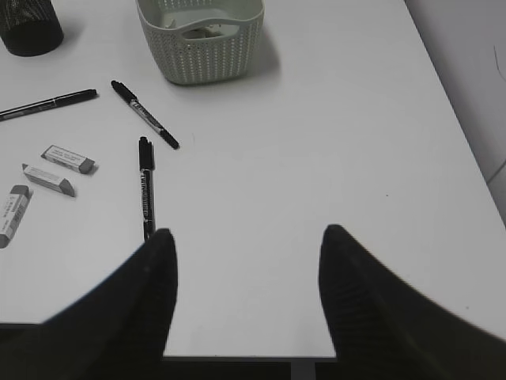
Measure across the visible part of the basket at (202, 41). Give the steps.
True span ≈ 13.4 cm
Edges: (147, 42), (258, 42)
Span in pixels = 258 - 147 = 111 px
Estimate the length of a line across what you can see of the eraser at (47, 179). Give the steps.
True span ≈ 5.4 cm
Edges: (24, 171), (73, 189)
Span in pixels = √((73 - 24)² + (189 - 171)²) = 52 px
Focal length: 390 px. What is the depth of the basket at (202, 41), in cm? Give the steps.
Distance = focal length · true span / span in pixels = 390 · 13.4 / 111 = 47.1 cm
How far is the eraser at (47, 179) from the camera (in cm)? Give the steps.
Distance = focal length · true span / span in pixels = 390 · 5.4 / 52 = 40.5 cm
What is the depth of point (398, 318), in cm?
7.2
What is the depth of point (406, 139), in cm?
46.8
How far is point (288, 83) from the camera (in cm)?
52.3
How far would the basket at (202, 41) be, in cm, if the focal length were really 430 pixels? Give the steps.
Distance = focal length · true span / span in pixels = 430 · 13.4 / 111 = 51.9 cm
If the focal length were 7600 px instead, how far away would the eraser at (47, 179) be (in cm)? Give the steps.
Distance = focal length · true span / span in pixels = 7600 · 5.4 / 52 = 789.2 cm
